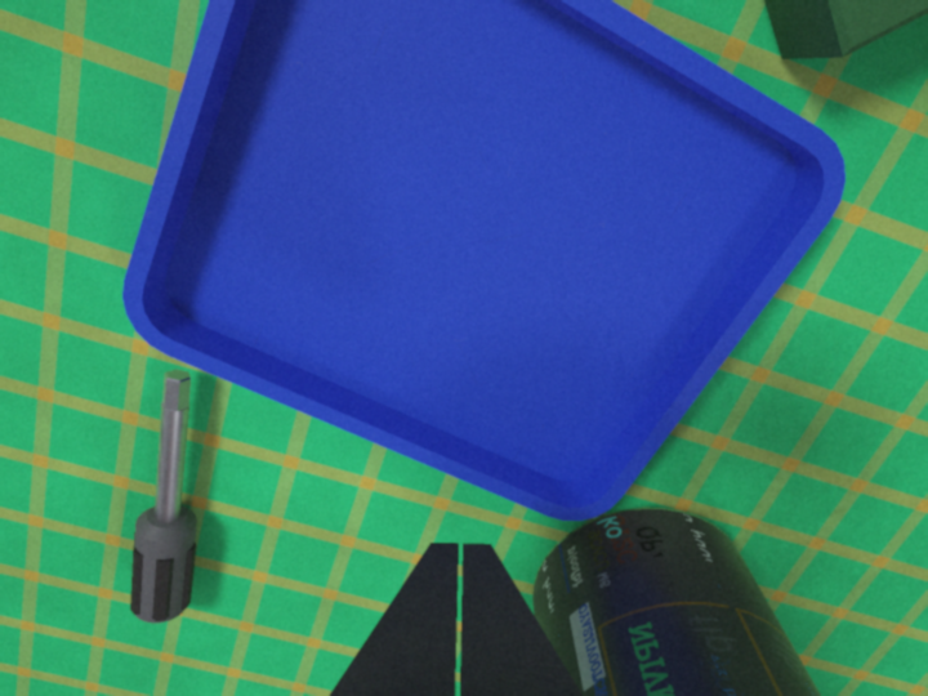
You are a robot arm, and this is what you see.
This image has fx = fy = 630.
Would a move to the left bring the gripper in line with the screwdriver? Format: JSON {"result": true}
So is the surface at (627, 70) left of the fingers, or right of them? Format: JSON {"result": "right"}
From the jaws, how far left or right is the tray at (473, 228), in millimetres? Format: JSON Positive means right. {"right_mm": 3}
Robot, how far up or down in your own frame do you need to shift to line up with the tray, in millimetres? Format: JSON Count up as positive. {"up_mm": 55}
